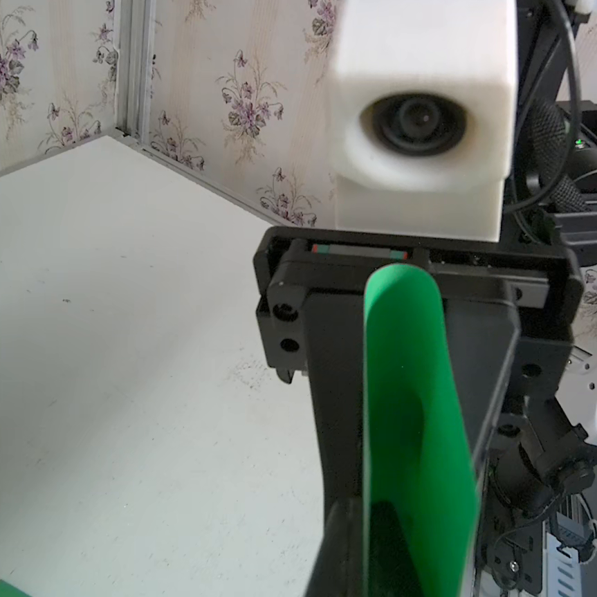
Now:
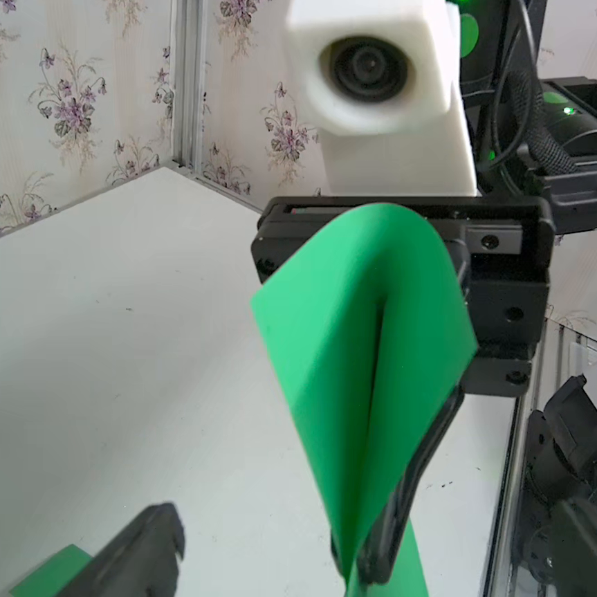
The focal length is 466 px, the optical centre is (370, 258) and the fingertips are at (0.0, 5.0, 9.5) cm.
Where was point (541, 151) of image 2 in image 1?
[557, 190]
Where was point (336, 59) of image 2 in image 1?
[382, 109]
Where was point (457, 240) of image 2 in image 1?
[502, 310]
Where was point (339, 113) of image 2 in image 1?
[376, 166]
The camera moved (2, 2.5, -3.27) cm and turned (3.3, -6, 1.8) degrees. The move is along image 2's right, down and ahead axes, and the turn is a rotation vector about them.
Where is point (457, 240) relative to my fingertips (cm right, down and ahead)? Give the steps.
In image 1: (502, 310)
Lens distortion: small
With the camera's turn undone = (502, 310) rotated by (-3.3, 6, -1.8) degrees = (560, 335)
Parallax in x = 560 − 457 = 103 px
Pixels from centre = 560 − 370 = 190 px
Depth = (focal length × move right − pixels from centre × move ahead) / parallax = (466 × 2 − 190 × (-3.27)) / 103 = (932 − (-621.3)) / 103 = 1553.3 / 103 = 15.1 cm
Right of the camera = (x − centre x) × depth / focal length = (457 − 370) × 15.1 / 466 = 2.8 cm
Down from the camera = (y − centre y) × depth / focal length = (240 − 258) × 15.1 / 466 = -0.6 cm
From the fingertips = (right, down, depth) − fingertips = (2.8, -0.6, 15.1) − (0.0, 5.0, 9.5) = (2.8, -5.6, 5.6) cm
Between the fingers? no
